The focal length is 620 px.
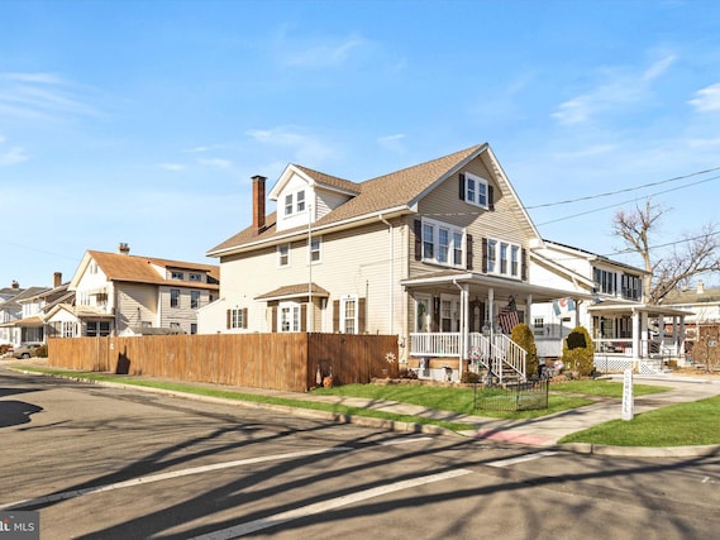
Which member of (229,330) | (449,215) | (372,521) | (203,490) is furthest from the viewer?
(229,330)

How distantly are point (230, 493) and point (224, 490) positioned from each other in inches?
8.7

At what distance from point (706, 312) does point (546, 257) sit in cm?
4571

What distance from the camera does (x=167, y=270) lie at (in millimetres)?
54354

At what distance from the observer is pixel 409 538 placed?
19.7 feet

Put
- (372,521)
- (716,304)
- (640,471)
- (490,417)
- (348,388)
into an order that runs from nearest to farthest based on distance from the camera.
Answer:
(372,521), (640,471), (490,417), (348,388), (716,304)

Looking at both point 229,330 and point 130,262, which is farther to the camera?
point 130,262

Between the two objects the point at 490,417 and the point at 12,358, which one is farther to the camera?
the point at 12,358

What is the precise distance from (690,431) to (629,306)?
21241 mm

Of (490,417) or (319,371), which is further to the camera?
(319,371)

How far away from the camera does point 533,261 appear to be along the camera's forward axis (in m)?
39.3

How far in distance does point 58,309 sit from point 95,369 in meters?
19.5

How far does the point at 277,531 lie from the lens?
612cm

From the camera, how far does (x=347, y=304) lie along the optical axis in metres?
27.4

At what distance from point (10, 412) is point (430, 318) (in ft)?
52.2

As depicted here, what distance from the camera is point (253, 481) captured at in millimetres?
8212

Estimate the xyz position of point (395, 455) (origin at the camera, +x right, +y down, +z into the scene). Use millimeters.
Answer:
(591, 3102, 10417)

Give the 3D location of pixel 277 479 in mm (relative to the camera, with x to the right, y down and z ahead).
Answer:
(-1095, 2796, 8307)

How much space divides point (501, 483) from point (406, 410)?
25.9ft

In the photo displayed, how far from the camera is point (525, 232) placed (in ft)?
107

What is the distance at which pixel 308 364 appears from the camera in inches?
833

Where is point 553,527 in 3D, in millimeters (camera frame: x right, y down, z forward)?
(2001, 2668, 6463)

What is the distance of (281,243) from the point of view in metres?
31.3
